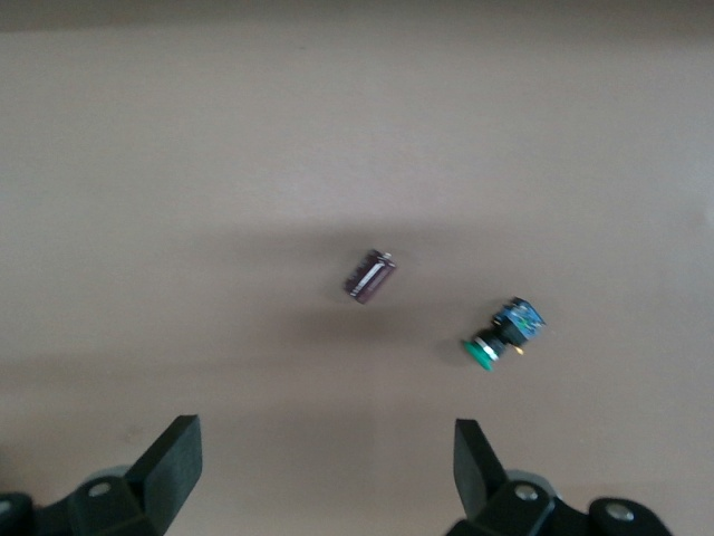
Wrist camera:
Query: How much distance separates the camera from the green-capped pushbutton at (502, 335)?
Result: Depth: 443 mm.
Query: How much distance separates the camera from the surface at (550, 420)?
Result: Depth: 481 mm.
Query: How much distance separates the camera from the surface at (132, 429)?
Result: Depth: 473 mm.
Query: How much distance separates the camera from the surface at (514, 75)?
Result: Depth: 424 mm.
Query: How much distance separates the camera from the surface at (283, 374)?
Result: Depth: 467 mm.
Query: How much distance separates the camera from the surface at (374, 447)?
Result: Depth: 482 mm.
